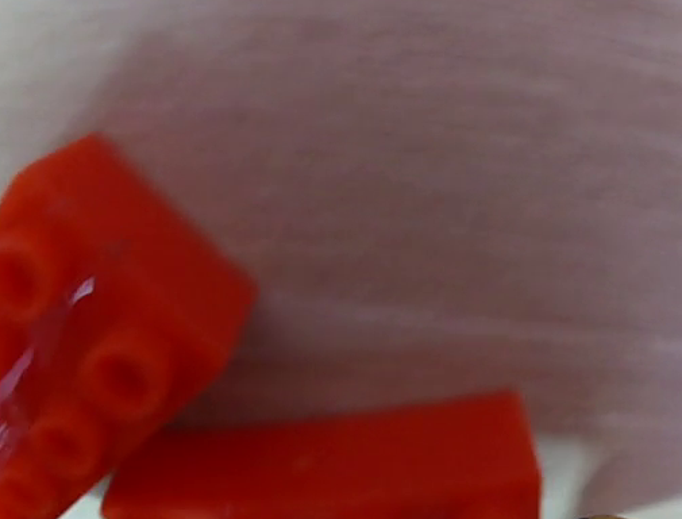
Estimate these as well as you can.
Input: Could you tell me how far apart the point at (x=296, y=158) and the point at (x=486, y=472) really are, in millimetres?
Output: Best guess: 46 mm.
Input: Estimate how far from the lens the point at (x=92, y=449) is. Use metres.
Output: Estimated at 0.064 m.
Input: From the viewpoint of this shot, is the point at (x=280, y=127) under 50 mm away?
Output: no
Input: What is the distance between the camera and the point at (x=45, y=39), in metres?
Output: Around 0.064 m.
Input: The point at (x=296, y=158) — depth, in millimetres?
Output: I'd say 69 mm.
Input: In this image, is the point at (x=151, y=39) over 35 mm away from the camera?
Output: yes
